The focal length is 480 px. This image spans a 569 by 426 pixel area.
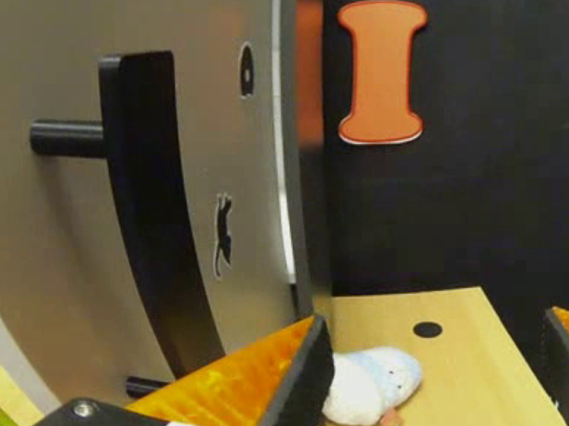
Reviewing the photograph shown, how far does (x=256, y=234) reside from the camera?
393 mm

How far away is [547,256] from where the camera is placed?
0.95 m

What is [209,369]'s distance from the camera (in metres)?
0.13

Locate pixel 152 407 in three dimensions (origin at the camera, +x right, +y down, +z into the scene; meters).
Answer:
(-0.038, 0.059, 0.113)

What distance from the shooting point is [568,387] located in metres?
0.11

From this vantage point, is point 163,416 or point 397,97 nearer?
point 163,416

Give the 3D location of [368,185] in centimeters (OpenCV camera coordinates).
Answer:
(17.0, -6.2, 95.0)

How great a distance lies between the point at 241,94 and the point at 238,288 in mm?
162

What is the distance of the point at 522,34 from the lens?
769mm

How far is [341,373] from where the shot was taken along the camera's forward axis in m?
0.66

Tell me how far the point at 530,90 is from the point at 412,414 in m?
0.73

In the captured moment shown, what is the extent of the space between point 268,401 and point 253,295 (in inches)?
10.32

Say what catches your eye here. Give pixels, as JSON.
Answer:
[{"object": "dark handle", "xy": [141, 199]}]

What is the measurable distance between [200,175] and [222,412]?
190mm

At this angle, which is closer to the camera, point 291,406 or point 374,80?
point 291,406

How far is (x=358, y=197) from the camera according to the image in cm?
96.4

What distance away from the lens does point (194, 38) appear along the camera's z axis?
25.1 centimetres

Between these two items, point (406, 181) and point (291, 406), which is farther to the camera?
point (406, 181)
